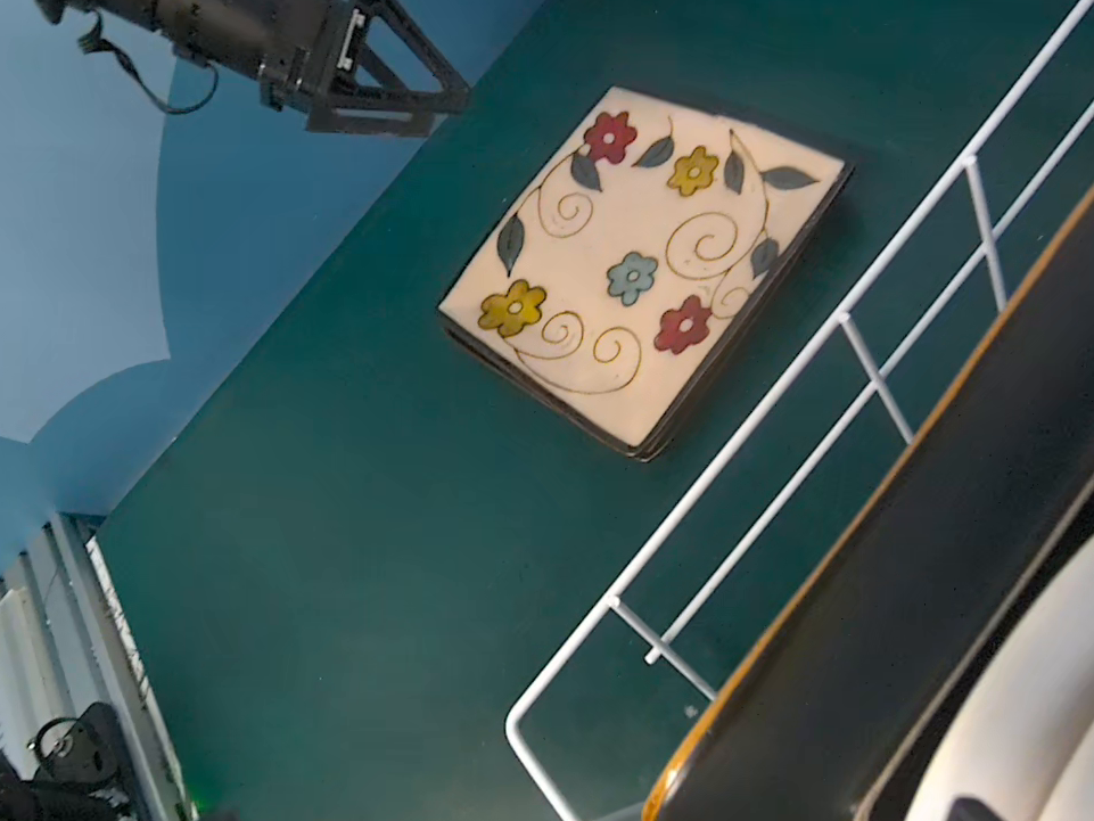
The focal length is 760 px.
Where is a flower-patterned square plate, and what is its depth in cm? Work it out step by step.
Location: (617, 280)
Endpoints: (538, 394), (732, 119)
Apparent size = √((732 − 538)² + (394 − 119)²) = 337 px
Real size ≈ 21.6 cm
Depth = focal length × real size / apparent size = 760 × 21.6 / 337 = 48.7 cm
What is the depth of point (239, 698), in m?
0.516
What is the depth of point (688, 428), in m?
0.448
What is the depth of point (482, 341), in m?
0.522
